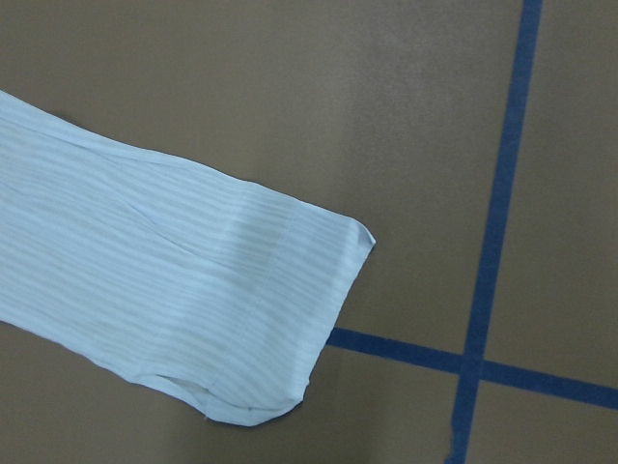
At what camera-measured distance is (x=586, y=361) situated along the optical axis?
22.0cm

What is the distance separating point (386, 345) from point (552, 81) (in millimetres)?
164

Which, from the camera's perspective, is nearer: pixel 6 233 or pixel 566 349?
pixel 566 349

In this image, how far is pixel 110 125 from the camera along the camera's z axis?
0.26 meters

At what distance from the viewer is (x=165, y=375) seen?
239 mm

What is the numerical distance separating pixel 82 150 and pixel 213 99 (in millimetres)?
82

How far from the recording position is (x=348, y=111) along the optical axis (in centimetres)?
24.4

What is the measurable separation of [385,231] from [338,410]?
9.6 cm

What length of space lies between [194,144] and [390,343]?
15.2 cm

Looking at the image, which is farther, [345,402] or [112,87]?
[112,87]

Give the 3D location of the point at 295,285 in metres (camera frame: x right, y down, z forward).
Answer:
(-0.007, 0.029, 0.232)

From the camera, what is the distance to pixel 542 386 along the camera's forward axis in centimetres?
22.1

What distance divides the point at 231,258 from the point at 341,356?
0.256ft

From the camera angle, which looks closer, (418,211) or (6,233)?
(418,211)

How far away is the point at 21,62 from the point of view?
268 millimetres

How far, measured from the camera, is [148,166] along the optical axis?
253 mm

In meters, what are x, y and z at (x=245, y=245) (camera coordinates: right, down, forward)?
(-0.035, 0.008, 0.241)

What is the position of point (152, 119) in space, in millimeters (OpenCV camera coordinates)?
(-91, -64, 256)

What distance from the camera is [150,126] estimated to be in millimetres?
255

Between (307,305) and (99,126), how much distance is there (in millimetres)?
159

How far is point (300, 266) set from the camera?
0.23 m
